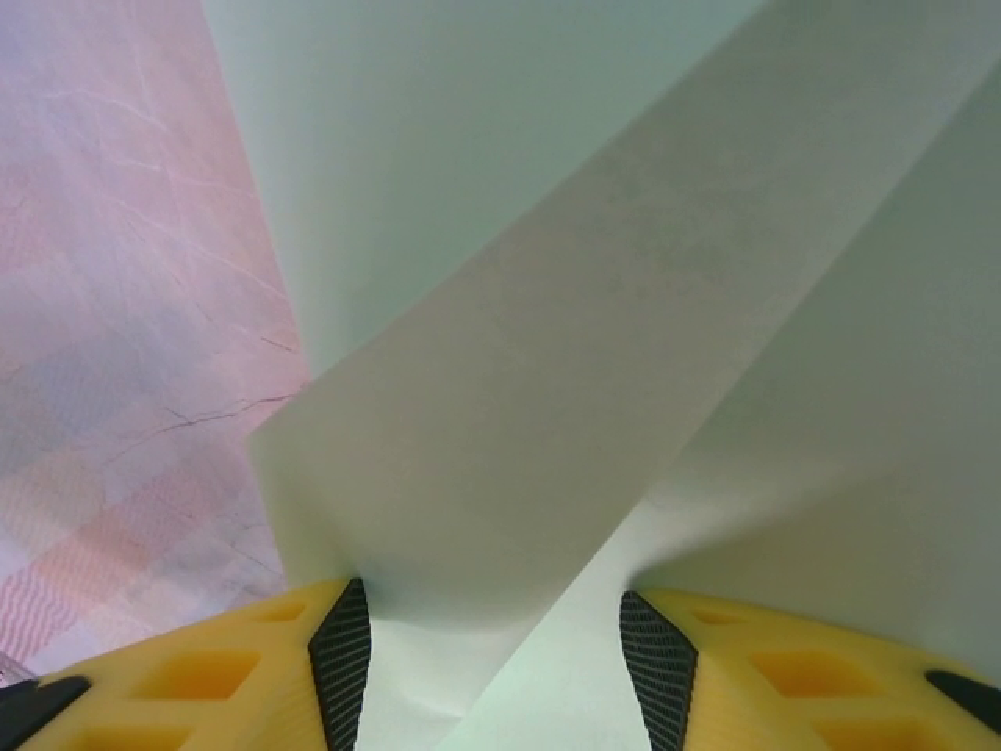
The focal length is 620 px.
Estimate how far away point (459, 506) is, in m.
0.090
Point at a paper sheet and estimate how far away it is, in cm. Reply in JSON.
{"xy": [460, 465], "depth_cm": 8.6}
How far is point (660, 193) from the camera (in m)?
0.059
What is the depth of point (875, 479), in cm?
6.3
